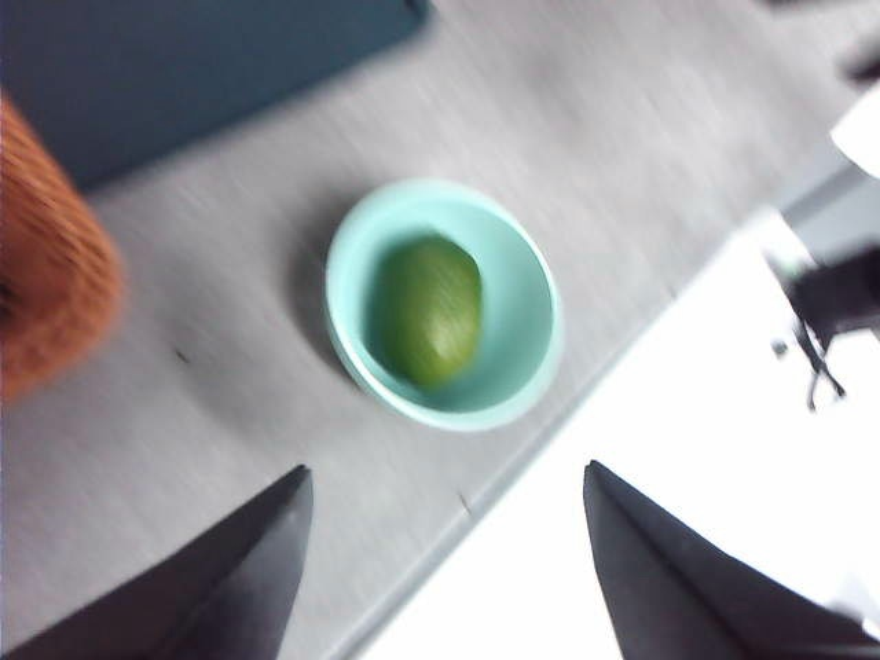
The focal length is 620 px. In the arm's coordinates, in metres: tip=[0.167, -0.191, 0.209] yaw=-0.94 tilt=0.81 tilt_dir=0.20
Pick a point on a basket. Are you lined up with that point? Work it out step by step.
Basket: at (59, 271)
Going straight down, the gripper lands at: (285, 532)
Gap right in the picture ≈ -0.100 m
Gap up in the picture ≈ 0.087 m
Picture right, in the arm's axes = (cos(yaw), sin(yaw)) = (cos(-0.94), sin(-0.94)) = (0.590, -0.808)
Picture up, in the arm's axes = (-sin(yaw), cos(yaw)) = (0.808, 0.590)
Move = gap right · picture right + gap up · picture up = -0.100 · (0.590, -0.808) + 0.087 · (0.808, 0.590) = (0.011, 0.132) m
Target = tip + move = (0.167, -0.191) + (0.011, 0.132) = (0.178, -0.059) m
Distance to move = √(0.011² + 0.132²) = 0.132 m
Lined up (within 0.02 m)? 0.132 ≥ 0.02, so no
